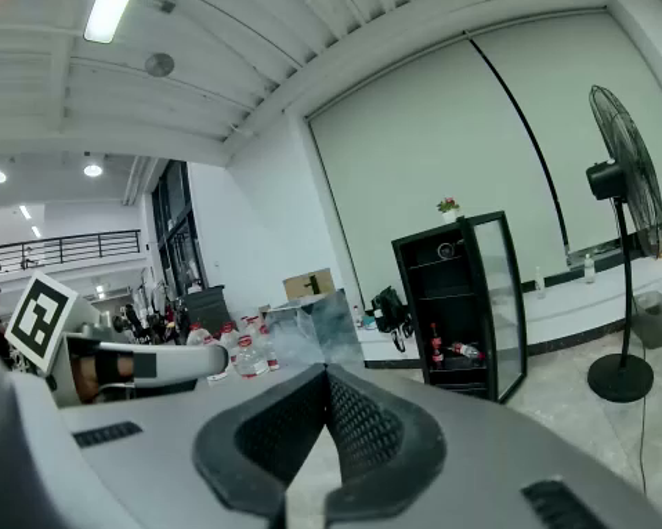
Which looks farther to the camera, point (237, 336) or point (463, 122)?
point (237, 336)

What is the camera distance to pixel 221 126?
2084mm

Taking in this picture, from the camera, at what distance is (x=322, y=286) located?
1.879 metres

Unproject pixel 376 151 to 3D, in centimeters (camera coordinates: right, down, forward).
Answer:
(40.3, -100.4, 169.1)

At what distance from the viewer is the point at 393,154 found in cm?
161.9

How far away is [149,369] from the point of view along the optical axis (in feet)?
0.393

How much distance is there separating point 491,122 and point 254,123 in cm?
234.7

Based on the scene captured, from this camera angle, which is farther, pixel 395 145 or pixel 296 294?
pixel 296 294

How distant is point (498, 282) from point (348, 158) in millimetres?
1597

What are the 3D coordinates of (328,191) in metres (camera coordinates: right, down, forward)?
(-0.027, -0.721, 1.982)

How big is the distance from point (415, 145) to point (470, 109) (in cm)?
54.3

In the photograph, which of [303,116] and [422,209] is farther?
[303,116]

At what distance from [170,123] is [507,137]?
313.9 centimetres

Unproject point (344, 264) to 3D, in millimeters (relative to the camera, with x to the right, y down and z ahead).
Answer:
(125, 0, 1879)

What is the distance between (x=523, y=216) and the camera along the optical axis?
1172 millimetres

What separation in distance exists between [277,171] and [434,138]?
1.527 m

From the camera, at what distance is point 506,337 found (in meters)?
0.915

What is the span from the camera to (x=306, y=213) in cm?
191.6

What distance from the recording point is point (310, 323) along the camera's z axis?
1.356 meters

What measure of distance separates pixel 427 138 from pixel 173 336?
3.593m

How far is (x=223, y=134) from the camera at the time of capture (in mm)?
2230

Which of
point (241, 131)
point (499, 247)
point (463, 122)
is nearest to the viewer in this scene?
point (499, 247)

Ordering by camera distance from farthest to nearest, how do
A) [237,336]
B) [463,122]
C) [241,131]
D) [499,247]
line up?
[241,131] > [237,336] > [463,122] > [499,247]
